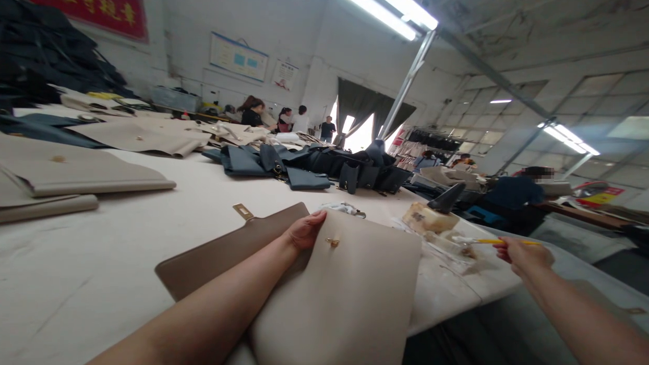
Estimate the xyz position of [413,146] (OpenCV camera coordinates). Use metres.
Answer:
(3.163, -1.710, 5.824)

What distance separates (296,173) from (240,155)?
0.253 meters

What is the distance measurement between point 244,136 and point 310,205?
36.84 inches

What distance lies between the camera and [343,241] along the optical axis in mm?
267

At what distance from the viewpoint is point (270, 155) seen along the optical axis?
0.777 meters

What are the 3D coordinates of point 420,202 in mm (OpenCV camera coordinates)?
(340, 96, 578)

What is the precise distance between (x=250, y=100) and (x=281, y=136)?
1340 mm

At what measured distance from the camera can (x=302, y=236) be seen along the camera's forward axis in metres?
0.323

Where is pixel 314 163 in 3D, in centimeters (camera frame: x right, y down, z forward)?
(-5.9, -14.3, 95.7)

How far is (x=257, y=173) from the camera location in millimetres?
720

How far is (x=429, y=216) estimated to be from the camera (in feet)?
1.694

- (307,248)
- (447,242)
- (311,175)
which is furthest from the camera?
(311,175)

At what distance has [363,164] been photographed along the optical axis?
0.820 meters

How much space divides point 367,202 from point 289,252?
49.0cm

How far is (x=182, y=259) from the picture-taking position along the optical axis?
23.0 cm

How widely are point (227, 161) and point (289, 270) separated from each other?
0.673 m

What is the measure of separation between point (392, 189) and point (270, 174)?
25.55 inches

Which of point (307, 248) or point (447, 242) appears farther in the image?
point (447, 242)

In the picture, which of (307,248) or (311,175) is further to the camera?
(311,175)

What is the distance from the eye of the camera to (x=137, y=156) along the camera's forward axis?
2.273ft

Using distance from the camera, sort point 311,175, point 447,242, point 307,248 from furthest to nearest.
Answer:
point 311,175 > point 447,242 > point 307,248

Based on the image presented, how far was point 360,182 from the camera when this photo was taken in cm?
85.8
